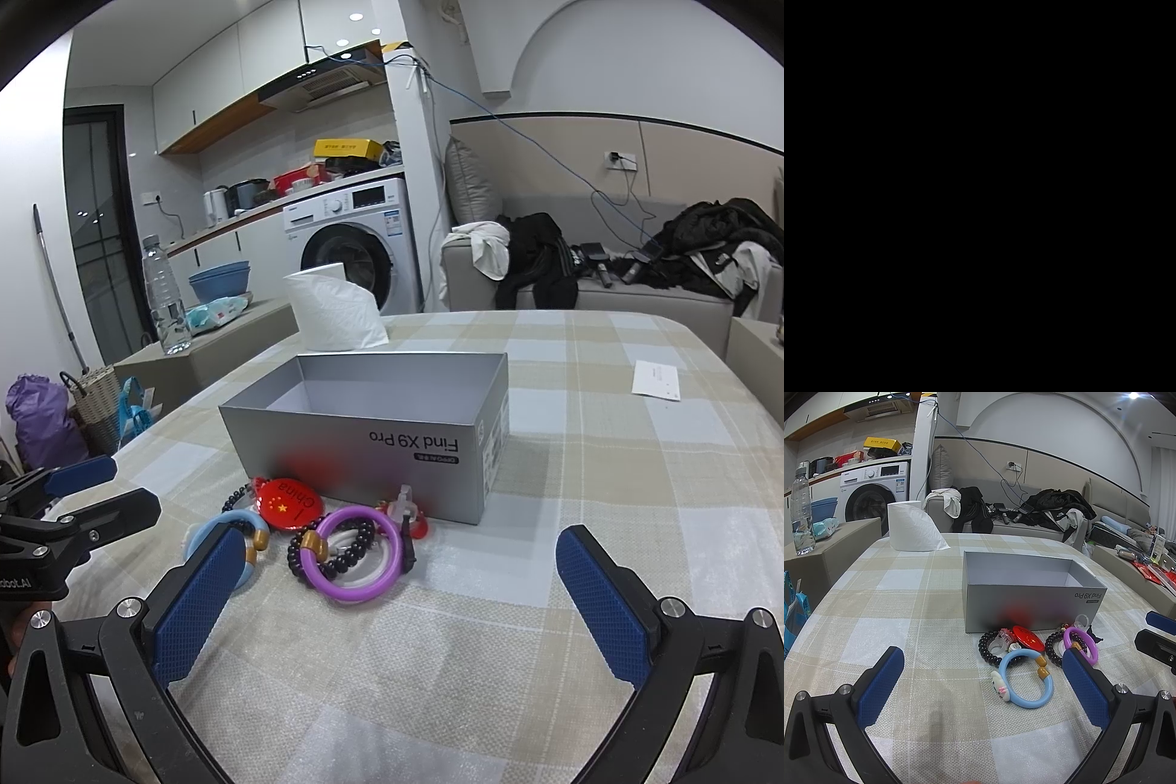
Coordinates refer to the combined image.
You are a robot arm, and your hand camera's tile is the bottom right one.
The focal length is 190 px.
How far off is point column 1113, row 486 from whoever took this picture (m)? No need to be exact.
1.86 meters
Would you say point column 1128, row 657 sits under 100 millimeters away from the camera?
no
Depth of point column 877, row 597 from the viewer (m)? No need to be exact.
0.25 meters
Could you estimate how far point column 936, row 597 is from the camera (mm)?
262 millimeters
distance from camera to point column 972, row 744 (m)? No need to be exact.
0.10 meters
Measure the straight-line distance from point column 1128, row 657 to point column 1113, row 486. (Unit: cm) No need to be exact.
287 centimeters
